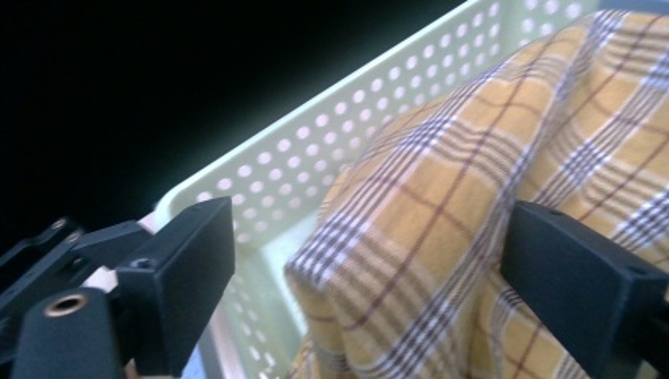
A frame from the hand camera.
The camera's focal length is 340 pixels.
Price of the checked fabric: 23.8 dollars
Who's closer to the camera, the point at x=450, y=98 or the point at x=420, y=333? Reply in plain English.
Looks like the point at x=420, y=333.

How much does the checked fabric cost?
23.8 dollars

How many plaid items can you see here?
One

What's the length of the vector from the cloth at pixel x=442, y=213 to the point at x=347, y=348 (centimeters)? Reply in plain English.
They're about 3.5 centimeters apart.

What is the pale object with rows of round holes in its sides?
A plastic basket

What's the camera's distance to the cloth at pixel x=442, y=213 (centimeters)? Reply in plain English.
Close to 7.7 centimeters.

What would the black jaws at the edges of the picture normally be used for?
They are used for gripping and picking up objects.

